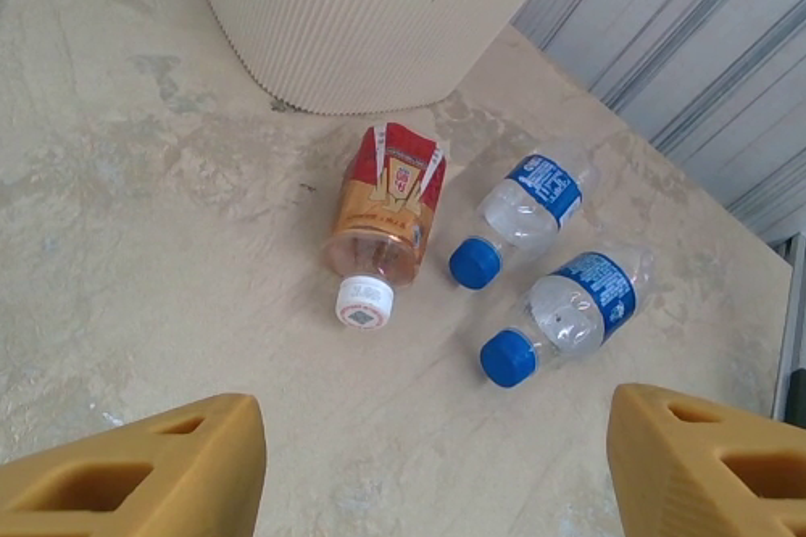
### What side-to-side motion aligns the claw with the red-labelled bottle at 387,205?
[A] left 25 mm
[B] right 25 mm
[A] left 25 mm

### Tell me how far into the scene the red-labelled bottle at 387,205 sits, measured from the camera.
[A] 363 mm
[B] 186 mm
[C] 707 mm
[A] 363 mm

